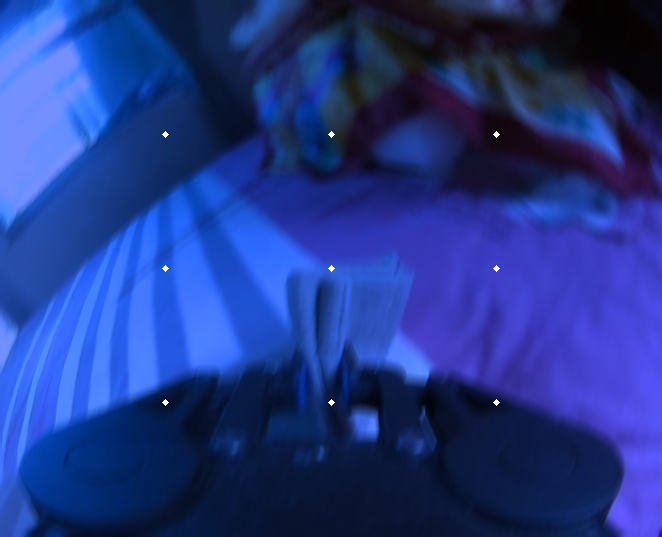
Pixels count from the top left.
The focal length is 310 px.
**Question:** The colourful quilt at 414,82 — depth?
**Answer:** 0.259 meters

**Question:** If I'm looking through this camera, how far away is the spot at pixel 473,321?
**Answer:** 0.193 meters

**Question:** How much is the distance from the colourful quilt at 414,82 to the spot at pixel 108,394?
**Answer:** 0.491 meters

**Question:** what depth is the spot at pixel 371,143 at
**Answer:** 0.359 meters

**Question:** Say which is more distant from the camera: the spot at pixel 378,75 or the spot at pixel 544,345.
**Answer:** the spot at pixel 378,75

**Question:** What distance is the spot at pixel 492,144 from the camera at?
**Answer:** 0.273 meters

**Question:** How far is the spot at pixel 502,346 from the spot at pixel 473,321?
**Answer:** 0.029 meters

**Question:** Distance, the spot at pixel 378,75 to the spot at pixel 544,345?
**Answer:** 0.314 meters

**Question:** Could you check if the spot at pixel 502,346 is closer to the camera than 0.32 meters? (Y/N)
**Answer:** Y

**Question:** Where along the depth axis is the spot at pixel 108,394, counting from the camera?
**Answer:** 0.285 meters

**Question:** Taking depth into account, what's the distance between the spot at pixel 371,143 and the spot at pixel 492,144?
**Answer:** 0.152 meters

